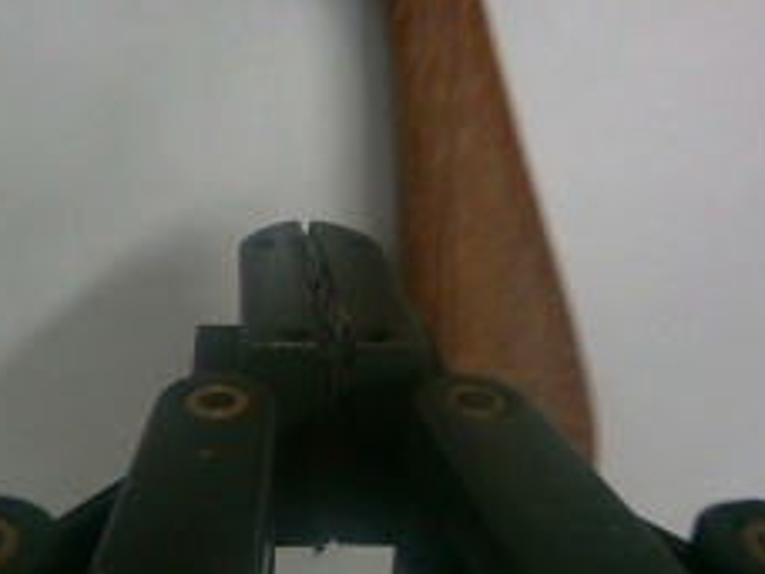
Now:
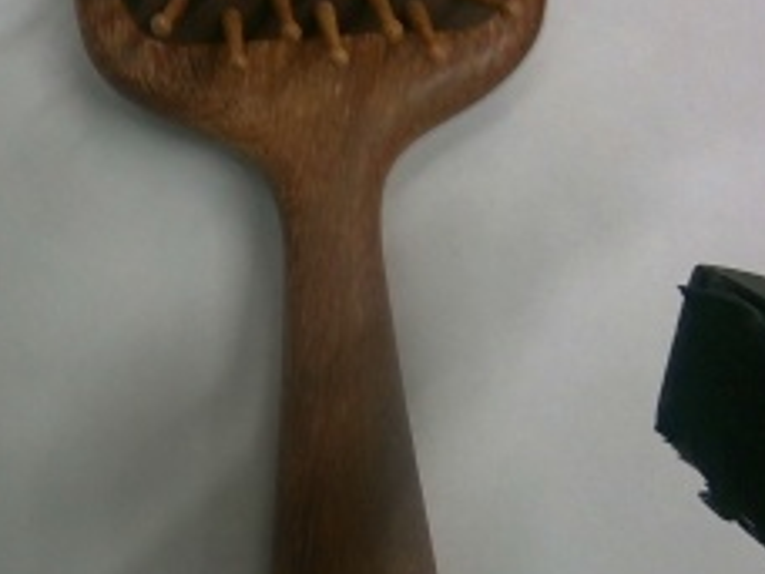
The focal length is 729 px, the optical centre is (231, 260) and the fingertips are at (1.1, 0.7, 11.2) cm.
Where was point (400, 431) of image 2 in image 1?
[522, 162]
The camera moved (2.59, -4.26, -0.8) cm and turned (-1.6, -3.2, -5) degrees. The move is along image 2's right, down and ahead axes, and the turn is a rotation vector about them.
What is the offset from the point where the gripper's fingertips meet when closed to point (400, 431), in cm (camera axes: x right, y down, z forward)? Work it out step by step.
In image 1: (522, 162)
Lens distortion: small
Corrected for the turn = (522, 162) rotated by (1.6, 3.2, 5) degrees = (580, 167)
Shift in y = 167 − 431 = -264 px
Pixels from centre = 167 − 260 = -93 px
Depth = (focal length × move down − pixels from centre × move ahead) ÷ shift = (729 × (-4.26) − (-93) × (-0.8)) ÷ (-264) = (-3105.54 − 74.4) ÷ (-264) = -3179.94 ÷ (-264) = 12.0 cm
Right of the camera = (x − centre x) × depth ÷ focal length = (400 − 231) × 12.0 ÷ 729 = 2.8 cm
Down from the camera = (y − centre y) × depth ÷ focal length = (431 − 260) × 12.0 ÷ 729 = 2.8 cm
Offset = (right, down, depth) − fingertips = (2.8, 2.8, 12.0) − (1.1, 0.7, 11.2) = (1.7, 2.1, 0.8) cm
Is that point where the fingertips would close? no
